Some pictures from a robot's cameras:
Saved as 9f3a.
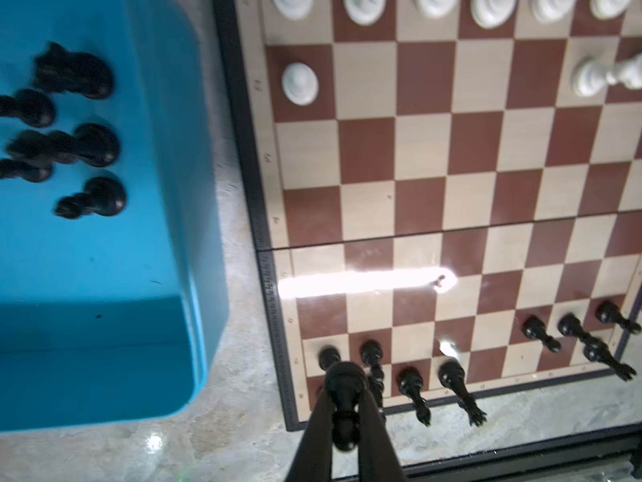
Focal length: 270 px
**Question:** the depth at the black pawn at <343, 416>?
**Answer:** roughly 3 inches

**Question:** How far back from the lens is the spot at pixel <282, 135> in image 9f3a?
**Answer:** roughly 6 inches

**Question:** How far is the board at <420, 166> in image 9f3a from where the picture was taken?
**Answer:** roughly 6 inches

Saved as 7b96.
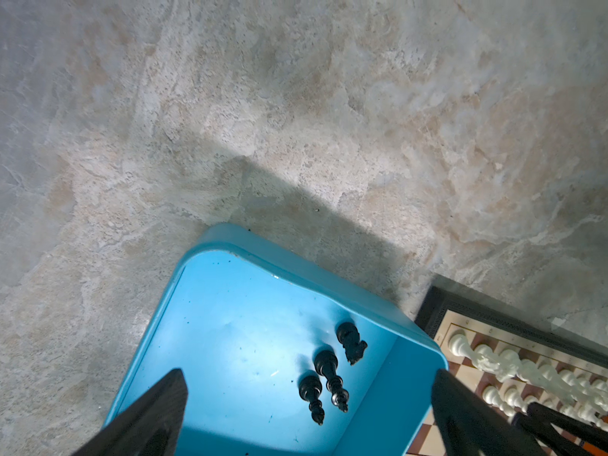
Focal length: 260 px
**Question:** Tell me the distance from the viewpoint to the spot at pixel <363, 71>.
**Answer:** roughly 7 inches

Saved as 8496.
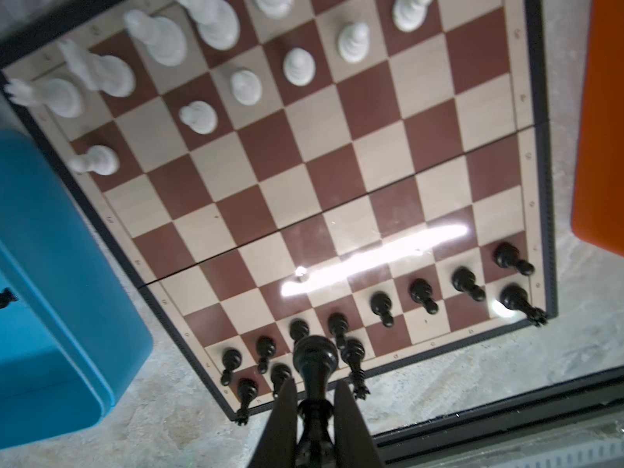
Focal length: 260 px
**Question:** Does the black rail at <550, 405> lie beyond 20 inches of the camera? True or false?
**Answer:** false

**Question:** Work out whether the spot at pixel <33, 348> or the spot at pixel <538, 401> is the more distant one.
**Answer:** the spot at pixel <538, 401>

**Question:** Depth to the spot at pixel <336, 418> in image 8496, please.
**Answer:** roughly 3 inches

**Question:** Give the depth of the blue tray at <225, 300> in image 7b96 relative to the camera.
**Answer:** roughly 7 inches

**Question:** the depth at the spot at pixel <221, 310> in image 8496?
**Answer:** roughly 8 inches

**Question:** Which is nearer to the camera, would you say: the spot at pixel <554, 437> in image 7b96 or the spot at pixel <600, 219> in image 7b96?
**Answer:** the spot at pixel <554, 437> in image 7b96

